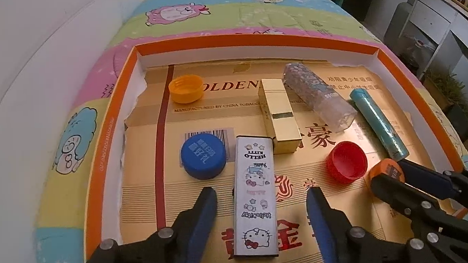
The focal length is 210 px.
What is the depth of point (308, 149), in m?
0.16
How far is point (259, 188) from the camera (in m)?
0.12
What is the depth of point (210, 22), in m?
0.28
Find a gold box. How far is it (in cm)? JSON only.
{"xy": [279, 115], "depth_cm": 14.8}
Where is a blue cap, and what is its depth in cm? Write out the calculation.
Position in the image: (203, 157)
Edge pixels: (203, 131), (204, 180)
Size in the image = sqrt((204 - 203)^2 + (180 - 131)^2) = 49 px
Actual size ≈ 3.2 cm
Distance = focal length * actual size / size in the image = 210 * 3.2 / 49 = 13.7 cm
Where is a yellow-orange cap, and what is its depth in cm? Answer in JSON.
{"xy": [186, 88], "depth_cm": 17.1}
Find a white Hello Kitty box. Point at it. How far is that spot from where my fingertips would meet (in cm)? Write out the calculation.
Where the fingertips would meet: at (262, 191), depth ≈ 13.1 cm
White Hello Kitty box: at (255, 199), depth ≈ 11.8 cm
Ahead = object depth - fingertip depth = 11.8 - 13.1 = -1.3 cm
Right of the fingertips ≈ -0.4 cm
Down from the fingertips ≈ 0.2 cm
Total distance = sqrt(ahead^2 + right^2 + down^2) = sqrt((-1.3)^2 + (-0.4)^2 + 0.2^2) = 1.4 cm
